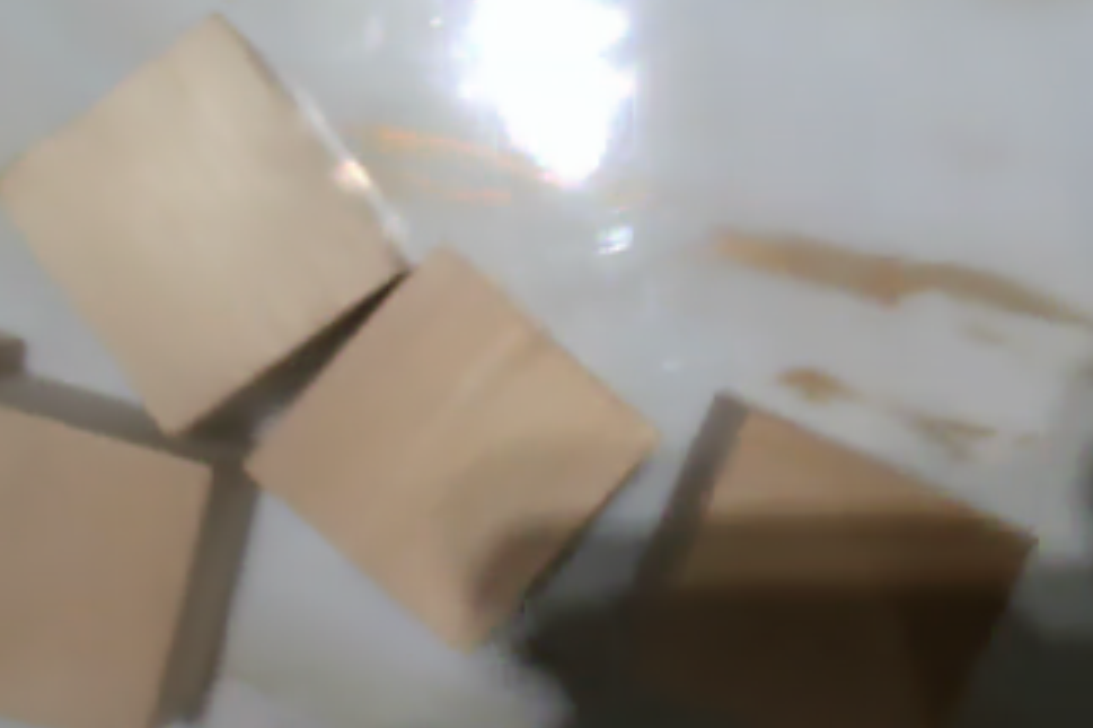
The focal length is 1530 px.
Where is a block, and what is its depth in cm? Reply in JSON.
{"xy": [455, 448], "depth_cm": 24.7}
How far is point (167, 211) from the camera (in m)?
0.246
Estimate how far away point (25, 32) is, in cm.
29.3
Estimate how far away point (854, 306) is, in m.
0.291
